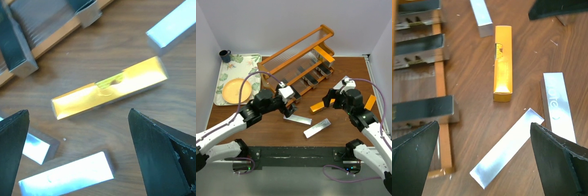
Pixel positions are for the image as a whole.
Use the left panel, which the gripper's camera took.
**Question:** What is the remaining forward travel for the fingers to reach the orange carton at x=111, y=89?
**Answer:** 0.098 metres

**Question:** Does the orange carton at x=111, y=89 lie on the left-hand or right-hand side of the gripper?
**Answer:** right

